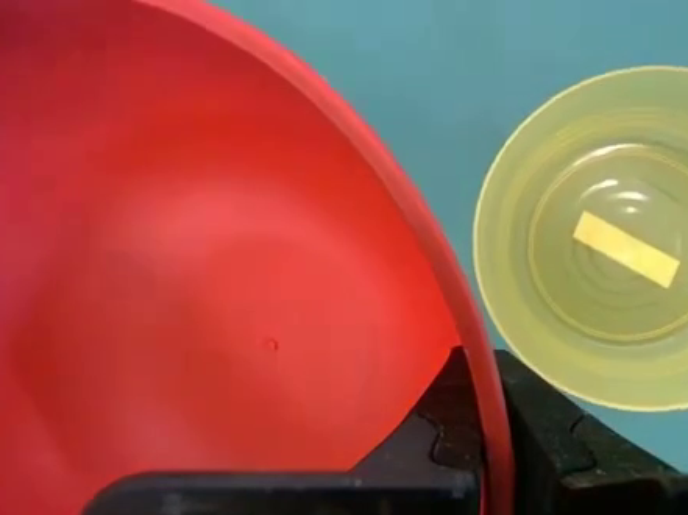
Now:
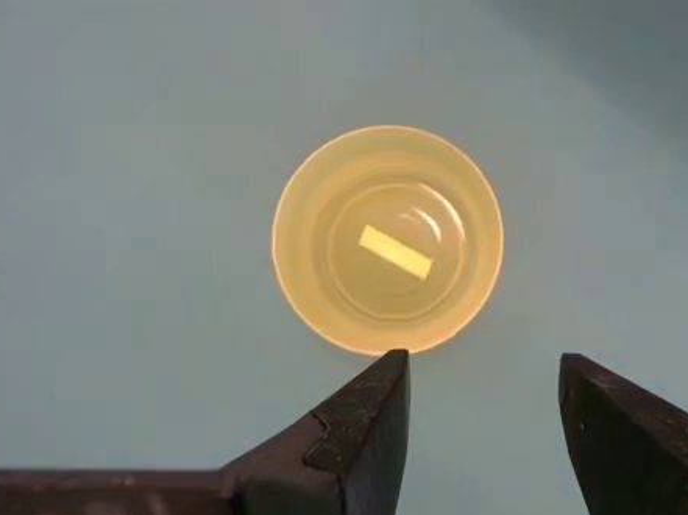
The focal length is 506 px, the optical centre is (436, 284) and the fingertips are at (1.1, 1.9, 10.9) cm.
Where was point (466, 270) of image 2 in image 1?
out of view
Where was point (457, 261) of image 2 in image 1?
out of view
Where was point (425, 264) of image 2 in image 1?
[668, 267]
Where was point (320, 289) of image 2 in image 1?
[518, 294]
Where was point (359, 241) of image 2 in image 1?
[573, 233]
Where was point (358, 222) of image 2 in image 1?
[570, 208]
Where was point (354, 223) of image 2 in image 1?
[565, 210]
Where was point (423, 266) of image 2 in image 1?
[666, 269]
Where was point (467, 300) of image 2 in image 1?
out of view
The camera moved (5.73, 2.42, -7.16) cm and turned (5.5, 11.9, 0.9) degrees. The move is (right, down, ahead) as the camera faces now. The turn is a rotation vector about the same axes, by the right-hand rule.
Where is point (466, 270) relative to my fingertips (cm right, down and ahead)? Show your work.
Match in image 1: out of view, so can't triangulate
Depth ~ 28.2 cm
Right of the camera = (x - centre x) * depth / focal length = (466 - 436) * 28.2 / 506 = 1.7 cm
Down from the camera = (y - centre y) * depth / focal length = (270 - 284) * 28.2 / 506 = -0.8 cm
From the fingertips = (right, down, depth) - fingertips = (1.7, -0.8, 28.2) - (1.1, 1.9, 10.9) = (0.6, -2.7, 17.3) cm
Between the fingers? no
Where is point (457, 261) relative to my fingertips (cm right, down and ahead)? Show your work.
Match in image 1: out of view, so can't triangulate
Depth ~ 29.2 cm
Right of the camera = (x - centre x) * depth / focal length = (457 - 436) * 29.2 / 506 = 1.2 cm
Down from the camera = (y - centre y) * depth / focal length = (261 - 284) * 29.2 / 506 = -1.3 cm
From the fingertips = (right, down, depth) - fingertips = (1.2, -1.3, 29.2) - (1.1, 1.9, 10.9) = (0.1, -3.2, 18.3) cm
Between the fingers? no
